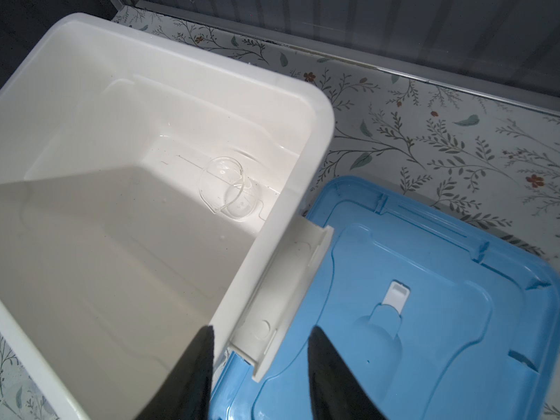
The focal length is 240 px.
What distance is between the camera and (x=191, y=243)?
1.052 ft

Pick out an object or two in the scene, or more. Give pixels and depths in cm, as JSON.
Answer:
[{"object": "white tub", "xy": [191, 54], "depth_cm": 18.3}, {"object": "blue lid", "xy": [446, 291], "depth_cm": 26.2}]

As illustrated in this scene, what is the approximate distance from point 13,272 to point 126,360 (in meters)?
0.120

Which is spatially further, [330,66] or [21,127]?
[330,66]

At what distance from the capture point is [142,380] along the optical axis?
163 millimetres

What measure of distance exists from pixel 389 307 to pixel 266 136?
0.694 ft

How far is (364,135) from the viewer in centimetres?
32.9

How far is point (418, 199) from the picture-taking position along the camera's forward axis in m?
0.296

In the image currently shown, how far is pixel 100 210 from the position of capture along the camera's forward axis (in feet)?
1.123

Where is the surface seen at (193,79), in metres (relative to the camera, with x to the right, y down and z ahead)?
(-0.080, -0.111, 0.207)

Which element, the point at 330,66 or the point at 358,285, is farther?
the point at 330,66

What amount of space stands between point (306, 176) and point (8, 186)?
33.9cm

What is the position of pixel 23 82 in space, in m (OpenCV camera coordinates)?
(-0.269, -0.125, 0.222)

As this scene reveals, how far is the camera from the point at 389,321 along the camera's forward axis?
0.856ft

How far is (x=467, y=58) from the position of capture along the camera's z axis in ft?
1.096

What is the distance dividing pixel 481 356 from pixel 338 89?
1.098 ft

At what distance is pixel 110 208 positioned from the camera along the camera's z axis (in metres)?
0.354

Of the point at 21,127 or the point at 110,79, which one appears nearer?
the point at 21,127
